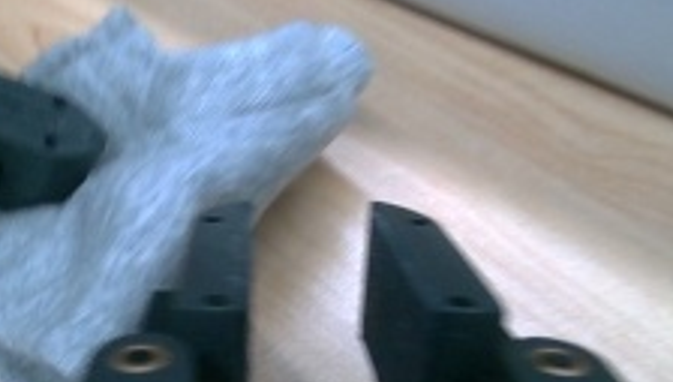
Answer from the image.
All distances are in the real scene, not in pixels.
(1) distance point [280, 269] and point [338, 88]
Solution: 4.6 centimeters.
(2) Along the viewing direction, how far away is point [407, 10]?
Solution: 19.2 centimeters.
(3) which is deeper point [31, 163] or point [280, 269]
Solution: Point [280, 269].
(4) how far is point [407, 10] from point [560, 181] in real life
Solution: 6.8 centimeters.
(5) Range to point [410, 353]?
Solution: 8.1 centimeters.
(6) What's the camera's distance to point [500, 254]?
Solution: 14.5 centimeters.
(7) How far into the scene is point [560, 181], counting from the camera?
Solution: 15.6 centimeters.
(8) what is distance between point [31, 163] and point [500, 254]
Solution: 9.6 centimeters.
